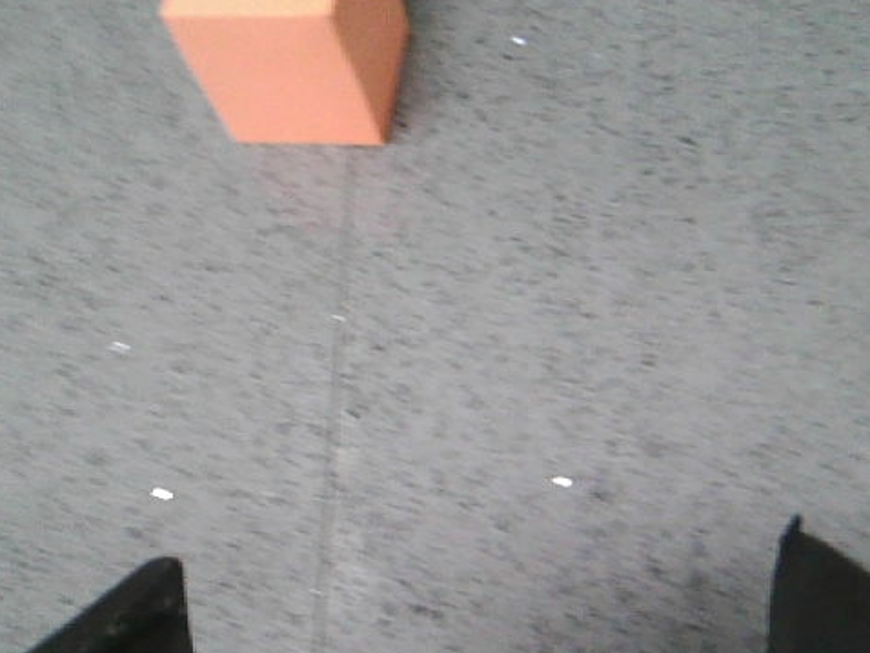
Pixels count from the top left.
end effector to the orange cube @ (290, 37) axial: 211 millimeters
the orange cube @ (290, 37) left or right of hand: left
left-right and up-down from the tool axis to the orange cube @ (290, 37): left 58 millimeters; up 70 millimeters
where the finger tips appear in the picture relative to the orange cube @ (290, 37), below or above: below
